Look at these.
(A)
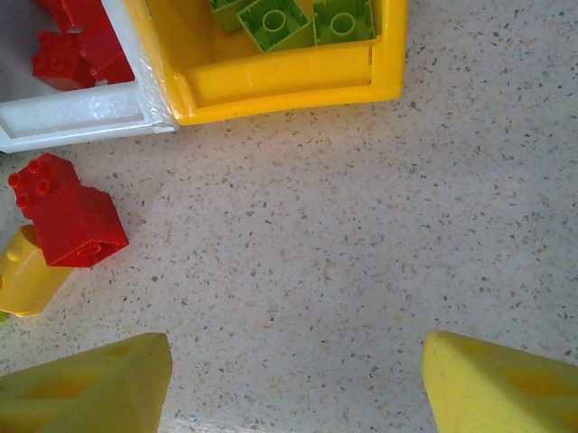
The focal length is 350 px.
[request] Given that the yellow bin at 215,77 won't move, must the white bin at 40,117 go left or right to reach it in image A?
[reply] right
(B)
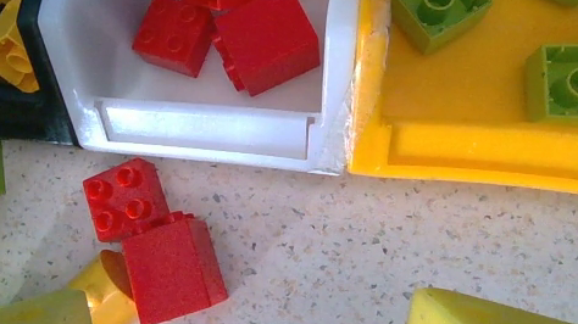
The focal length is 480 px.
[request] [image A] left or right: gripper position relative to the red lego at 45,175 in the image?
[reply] right
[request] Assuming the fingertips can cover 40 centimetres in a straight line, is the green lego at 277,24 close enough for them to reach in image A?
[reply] yes
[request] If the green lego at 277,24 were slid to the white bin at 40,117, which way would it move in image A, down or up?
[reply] down
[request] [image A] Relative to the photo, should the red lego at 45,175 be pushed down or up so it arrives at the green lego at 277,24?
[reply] up
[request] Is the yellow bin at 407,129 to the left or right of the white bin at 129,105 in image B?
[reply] right
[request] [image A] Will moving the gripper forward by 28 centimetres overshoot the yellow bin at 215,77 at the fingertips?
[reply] yes
